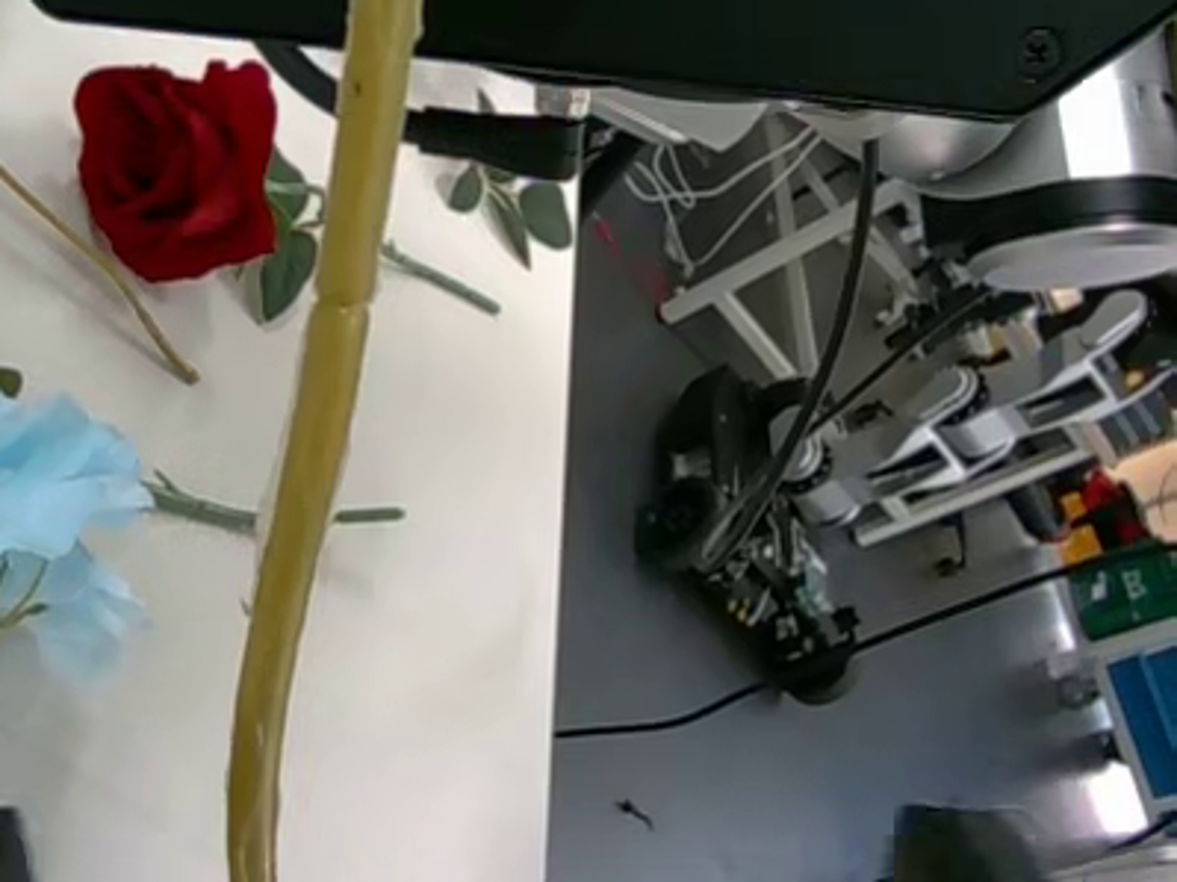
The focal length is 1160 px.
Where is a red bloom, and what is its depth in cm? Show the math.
Pixel: (172, 181)
Edge pixels: (173, 74), (184, 277)
Size in the image = √((184 − 173)² + (277 − 74)²) = 203 px
Physical size ≈ 7.9 cm
Distance = focal length × physical size ÷ size in the image = 1160 × 7.9 ÷ 203 = 45.1 cm
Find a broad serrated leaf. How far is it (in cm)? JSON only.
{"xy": [544, 213], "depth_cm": 80.2}
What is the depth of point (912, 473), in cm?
236.4
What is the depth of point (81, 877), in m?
0.331
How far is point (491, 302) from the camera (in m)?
0.700
